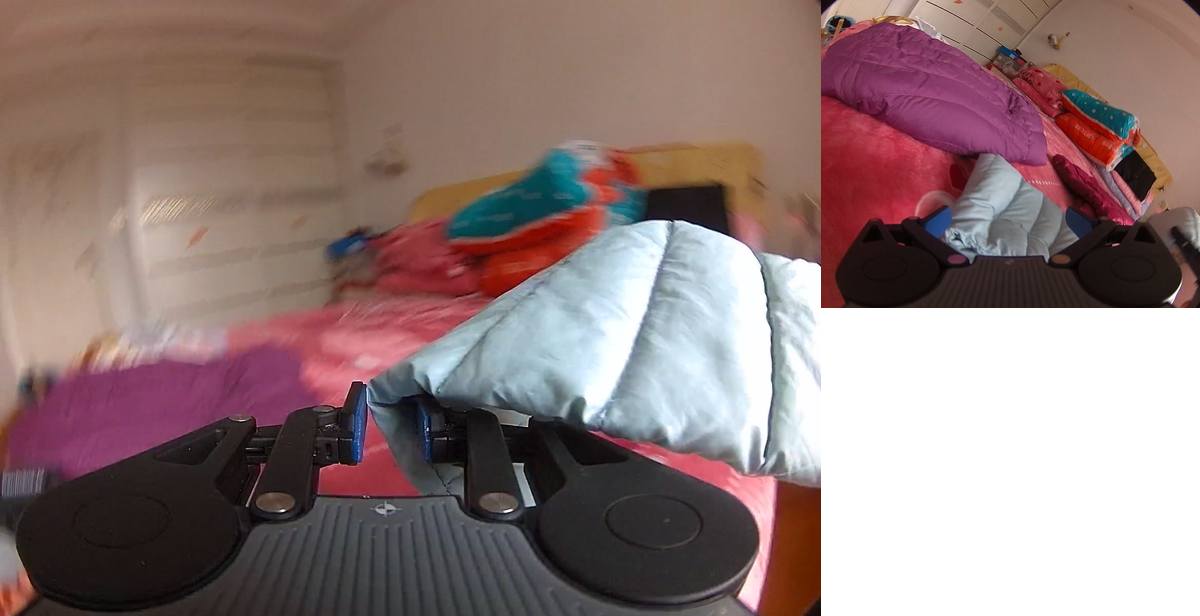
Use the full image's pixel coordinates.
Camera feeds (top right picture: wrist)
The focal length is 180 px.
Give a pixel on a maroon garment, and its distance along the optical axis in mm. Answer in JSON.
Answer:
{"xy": [1079, 182], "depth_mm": 496}

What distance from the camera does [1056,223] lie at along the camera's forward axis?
24.5 cm

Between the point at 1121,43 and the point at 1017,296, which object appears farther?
the point at 1121,43

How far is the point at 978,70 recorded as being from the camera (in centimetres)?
32.7

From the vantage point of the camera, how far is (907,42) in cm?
21.2

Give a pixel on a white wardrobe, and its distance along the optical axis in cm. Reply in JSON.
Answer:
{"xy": [986, 21], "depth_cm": 161.9}

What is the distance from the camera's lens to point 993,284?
4.7 cm

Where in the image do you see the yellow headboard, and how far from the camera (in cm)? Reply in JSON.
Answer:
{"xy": [1081, 83], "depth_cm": 167.8}

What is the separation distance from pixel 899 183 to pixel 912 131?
72 millimetres

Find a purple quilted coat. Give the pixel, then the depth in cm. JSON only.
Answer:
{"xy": [927, 90], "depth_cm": 19.2}

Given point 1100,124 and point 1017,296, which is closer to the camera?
point 1017,296

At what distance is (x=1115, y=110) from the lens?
3.348 feet

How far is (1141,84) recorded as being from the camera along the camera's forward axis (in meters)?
1.31

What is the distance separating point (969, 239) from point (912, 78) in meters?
0.20

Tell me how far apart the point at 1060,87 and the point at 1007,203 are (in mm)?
1423

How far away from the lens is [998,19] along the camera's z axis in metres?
1.66

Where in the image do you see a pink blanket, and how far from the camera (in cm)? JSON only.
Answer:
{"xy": [868, 154], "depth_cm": 15.1}

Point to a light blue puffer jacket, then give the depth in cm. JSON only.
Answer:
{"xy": [1000, 206], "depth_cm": 20.6}

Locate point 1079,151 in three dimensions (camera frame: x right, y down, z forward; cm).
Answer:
(48.6, -10.6, 120.2)

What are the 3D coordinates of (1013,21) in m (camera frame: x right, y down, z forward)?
(0.031, -1.936, 1.783)

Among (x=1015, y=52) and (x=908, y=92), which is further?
(x=1015, y=52)

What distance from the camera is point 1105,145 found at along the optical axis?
108.6 cm

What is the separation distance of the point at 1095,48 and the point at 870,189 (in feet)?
7.55
